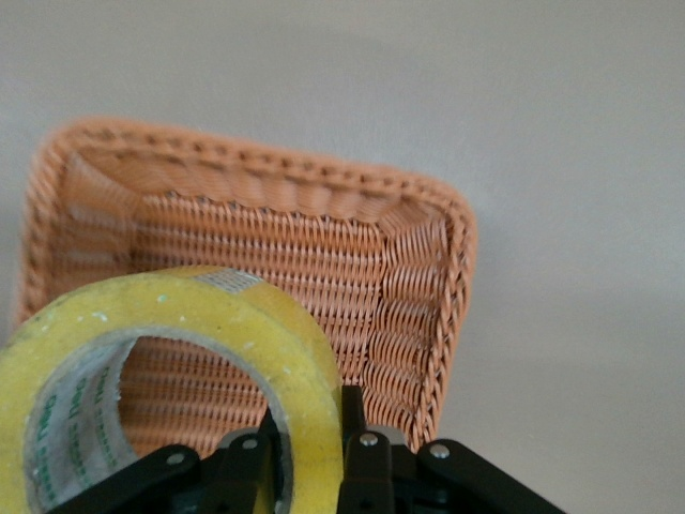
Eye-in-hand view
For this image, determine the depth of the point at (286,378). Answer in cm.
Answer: Depth: 12.0 cm.
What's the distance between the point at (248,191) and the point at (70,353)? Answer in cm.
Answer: Roughly 16.0 cm.
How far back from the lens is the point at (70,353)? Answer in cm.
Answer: 11.5 cm from the camera.
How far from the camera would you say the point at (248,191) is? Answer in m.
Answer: Approximately 0.258 m.
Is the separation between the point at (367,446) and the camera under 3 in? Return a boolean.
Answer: False
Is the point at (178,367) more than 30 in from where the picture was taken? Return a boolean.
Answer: False
